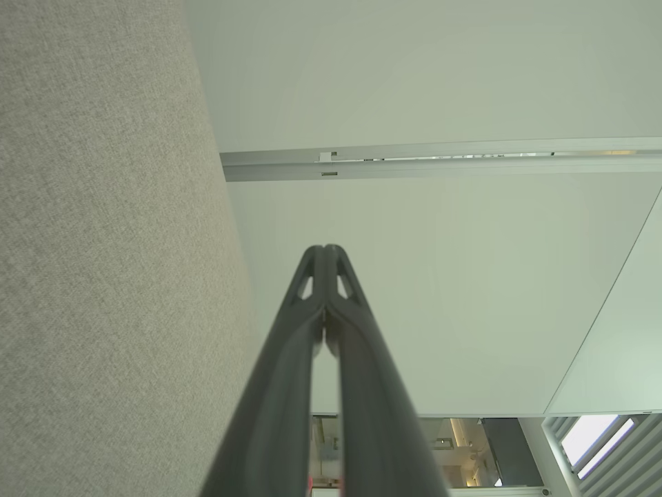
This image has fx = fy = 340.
Find the distance between the surface at x=645, y=345 and the camera. I need it in centimetres.
Answer:
101.0 cm
Find the distance between the surface at x=104, y=68 and the camera. I need it in centimetres.
Answer:
19.2 cm
Find the distance between the surface at x=169, y=59 and the camera. I need it in centimetres.
Answer:
27.5 cm
Find the distance between the surface at x=661, y=83 and the camera. I need it in centimetres.
Answer:
60.8 cm
Find the distance between the surface at x=600, y=252 and the camera. I need it in centimetres.
Answer:
82.3 cm
Find the distance between the surface at x=197, y=215 and the camera. I need it in centimetres.
Answer:
31.9 cm
Along the viewing direction, how far away is the surface at x=107, y=83? I need it in centimetres.
Answer:
19.4 cm
